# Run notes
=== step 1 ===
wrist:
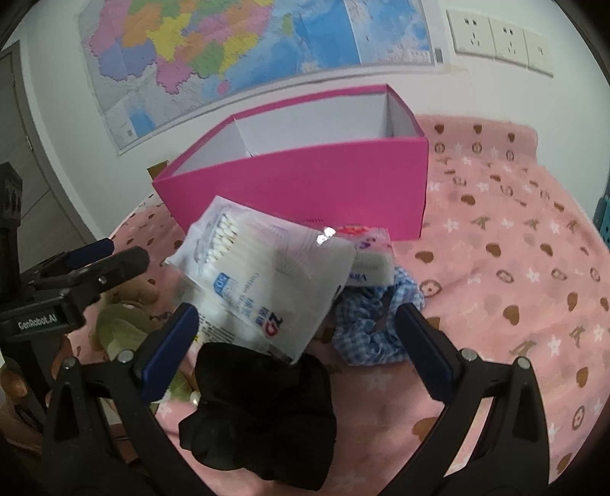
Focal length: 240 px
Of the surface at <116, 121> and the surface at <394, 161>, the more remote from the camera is the surface at <116, 121>.
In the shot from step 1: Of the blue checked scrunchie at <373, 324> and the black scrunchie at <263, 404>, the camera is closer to the black scrunchie.
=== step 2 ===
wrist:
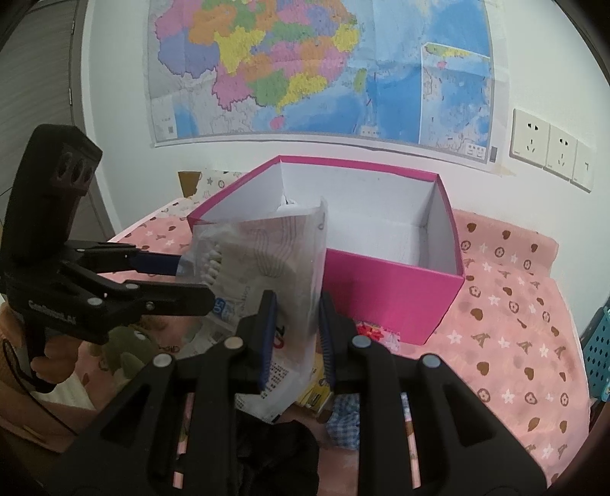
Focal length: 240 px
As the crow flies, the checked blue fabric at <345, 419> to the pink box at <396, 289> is 117mm.
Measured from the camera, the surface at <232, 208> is 337mm away.
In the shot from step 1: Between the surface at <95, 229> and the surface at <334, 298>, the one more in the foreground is the surface at <334, 298>.
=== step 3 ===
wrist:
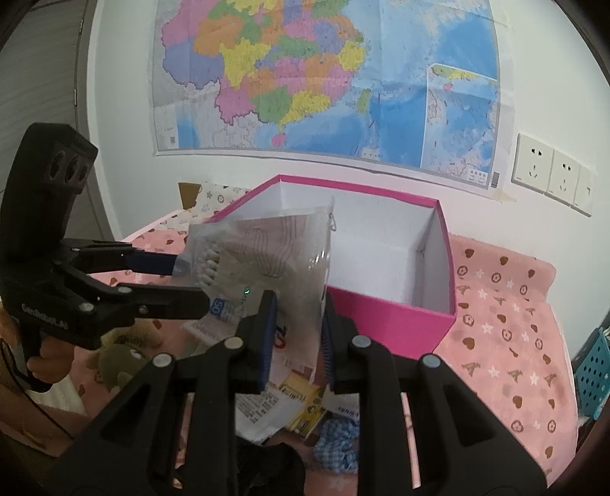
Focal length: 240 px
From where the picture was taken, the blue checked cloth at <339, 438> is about 142mm away.
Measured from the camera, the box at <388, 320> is 176mm away.
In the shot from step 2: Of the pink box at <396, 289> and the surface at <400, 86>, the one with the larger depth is the surface at <400, 86>.
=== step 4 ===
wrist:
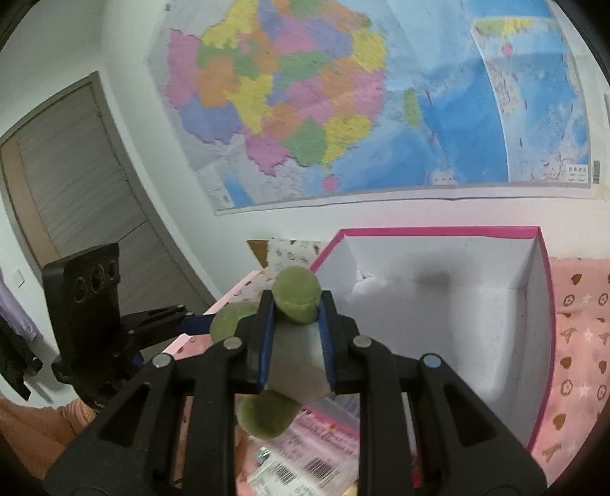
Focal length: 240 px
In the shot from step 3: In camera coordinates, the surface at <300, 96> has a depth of 380mm.
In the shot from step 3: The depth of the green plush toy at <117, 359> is 159mm.
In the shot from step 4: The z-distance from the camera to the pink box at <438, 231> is 251mm.
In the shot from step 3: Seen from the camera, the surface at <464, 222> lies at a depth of 340mm.
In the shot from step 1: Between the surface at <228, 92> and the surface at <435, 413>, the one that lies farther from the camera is the surface at <228, 92>.
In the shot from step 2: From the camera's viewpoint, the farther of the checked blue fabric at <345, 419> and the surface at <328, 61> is the surface at <328, 61>.
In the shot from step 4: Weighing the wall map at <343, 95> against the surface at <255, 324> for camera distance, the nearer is the surface at <255, 324>.
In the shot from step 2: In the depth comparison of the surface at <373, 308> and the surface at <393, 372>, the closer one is the surface at <393, 372>.
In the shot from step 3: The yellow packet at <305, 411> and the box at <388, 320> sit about 107mm from each other.
